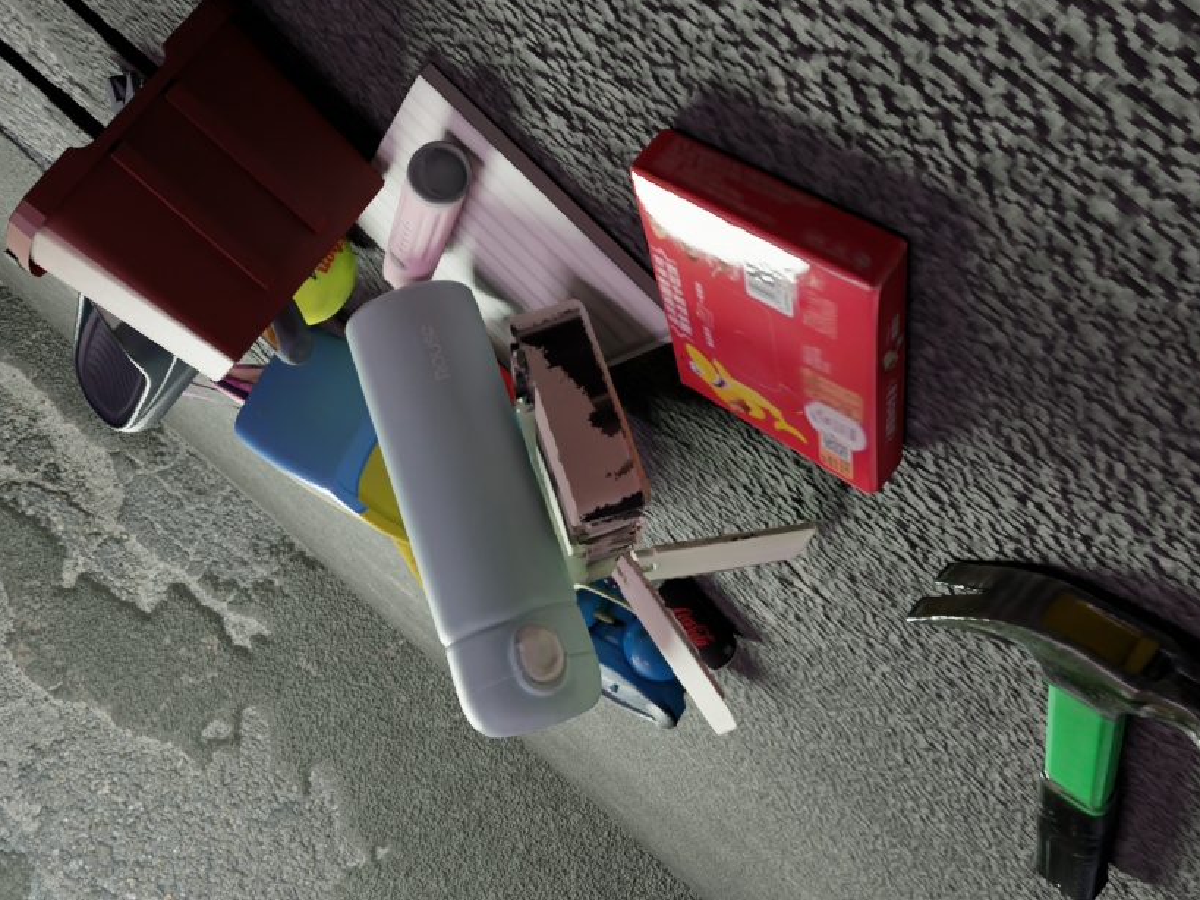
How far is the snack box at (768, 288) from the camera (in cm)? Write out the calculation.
Edges: (663, 130), (876, 490)
Physical size across the line of sight ≈ 14.0 cm
Size in pixels = √((876 - 663)² + (490 - 130)²) = 418 px
Focal length ≈ 1340 px
Depth = focal length · physical size / size in pixels = 1340 · 14.0 / 418 = 44.9 cm
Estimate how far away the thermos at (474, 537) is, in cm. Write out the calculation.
Edges: (404, 286), (543, 728)
Physical size across the line of sight ≈ 21.3 cm
Size in pixels = √((543 - 404)² + (728 - 286)²) = 463 px
Depth = focal length · physical size / size in pixels = 1340 · 21.3 / 463 = 61.6 cm
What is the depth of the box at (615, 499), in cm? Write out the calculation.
Edges: (520, 316), (724, 733)
Physical size across the line of sight ≈ 20.1 cm
Size in pixels = √((724 - 520)² + (733 - 316)²) = 464 px
Depth = focal length · physical size / size in pixels = 1340 · 20.1 / 464 = 58.0 cm
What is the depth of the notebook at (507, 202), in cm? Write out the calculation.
Edges: (405, 94), (666, 345)
Physical size across the line of sight ≈ 16.5 cm
Size in pixels = √((666 - 405)² + (345 - 94)²) = 362 px
Depth = focal length · physical size / size in pixels = 1340 · 16.5 / 362 = 61.1 cm
